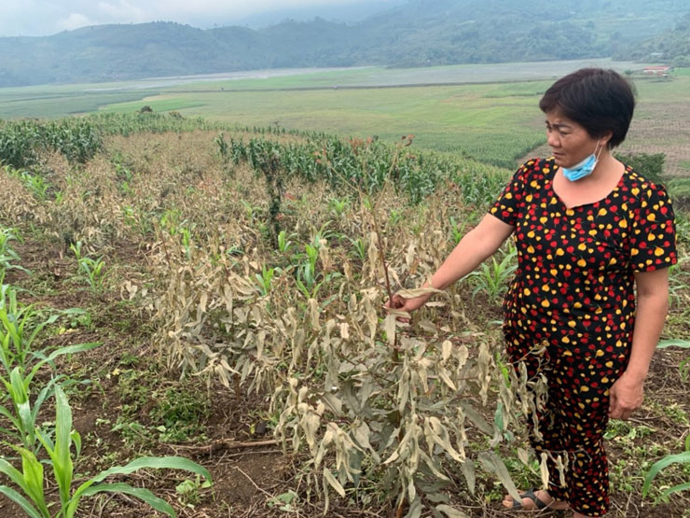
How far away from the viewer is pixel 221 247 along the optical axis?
8.74 feet

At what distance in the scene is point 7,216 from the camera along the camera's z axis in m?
6.57

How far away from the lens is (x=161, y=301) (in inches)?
103

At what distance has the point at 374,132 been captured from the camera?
107 ft

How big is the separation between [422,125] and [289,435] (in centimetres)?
3896

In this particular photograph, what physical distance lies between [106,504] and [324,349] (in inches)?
53.6

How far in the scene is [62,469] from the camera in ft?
5.51

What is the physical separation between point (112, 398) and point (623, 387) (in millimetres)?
2625

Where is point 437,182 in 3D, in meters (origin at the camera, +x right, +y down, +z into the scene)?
(1.56, -1.29, 8.30)

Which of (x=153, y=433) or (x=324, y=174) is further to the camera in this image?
(x=324, y=174)

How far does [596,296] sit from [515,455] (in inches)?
46.9

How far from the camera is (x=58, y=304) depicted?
4.14 meters

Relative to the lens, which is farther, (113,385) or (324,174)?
(324,174)

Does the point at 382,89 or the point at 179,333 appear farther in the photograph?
the point at 382,89

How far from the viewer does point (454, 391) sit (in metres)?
1.67

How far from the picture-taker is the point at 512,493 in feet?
5.09

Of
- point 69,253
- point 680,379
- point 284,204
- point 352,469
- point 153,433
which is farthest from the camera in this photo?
point 284,204

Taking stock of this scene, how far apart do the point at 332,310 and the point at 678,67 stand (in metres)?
97.6

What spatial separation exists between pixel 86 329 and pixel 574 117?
3.53m

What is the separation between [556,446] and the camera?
79.6 inches

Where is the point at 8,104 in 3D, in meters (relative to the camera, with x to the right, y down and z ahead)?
(-52.99, -24.40, 77.62)

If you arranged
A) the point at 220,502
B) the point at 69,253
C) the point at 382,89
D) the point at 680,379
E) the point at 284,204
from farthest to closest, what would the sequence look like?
1. the point at 382,89
2. the point at 284,204
3. the point at 69,253
4. the point at 680,379
5. the point at 220,502

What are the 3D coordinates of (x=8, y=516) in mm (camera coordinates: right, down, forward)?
(-1395, 1068, 2043)
